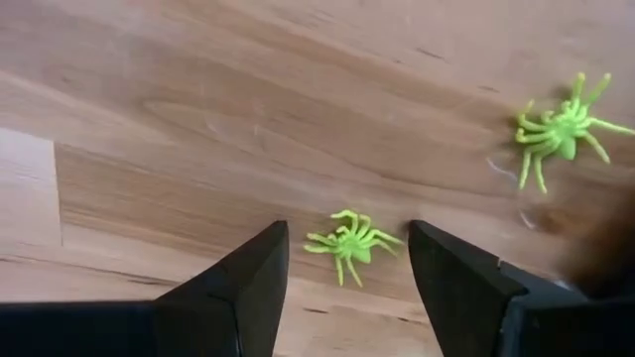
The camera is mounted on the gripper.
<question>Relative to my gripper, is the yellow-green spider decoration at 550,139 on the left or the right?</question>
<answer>right</answer>
